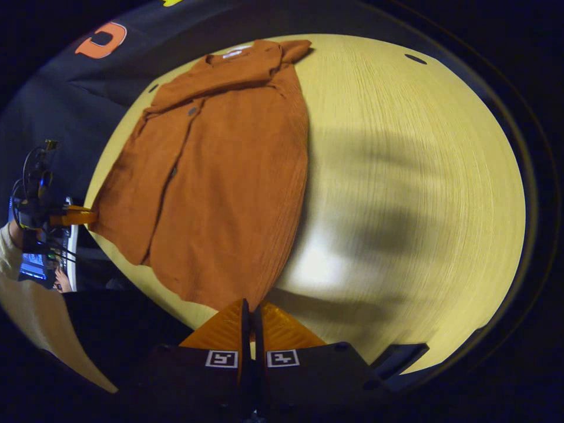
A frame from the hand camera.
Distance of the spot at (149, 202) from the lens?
22.3 cm.
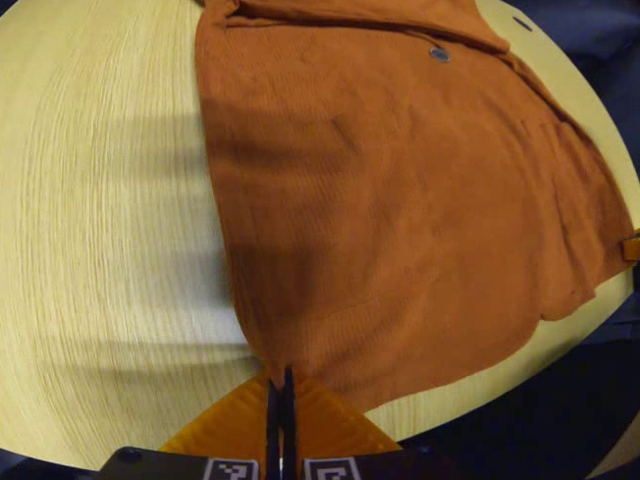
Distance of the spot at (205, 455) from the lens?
6.9 cm.
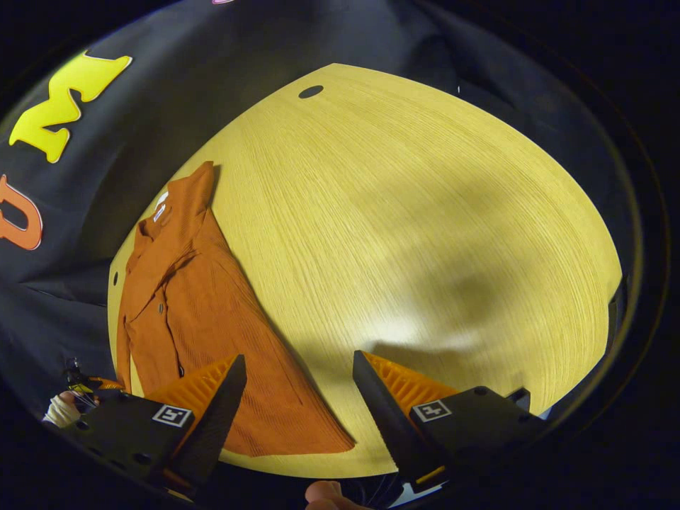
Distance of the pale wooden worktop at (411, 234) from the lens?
18.2 cm.
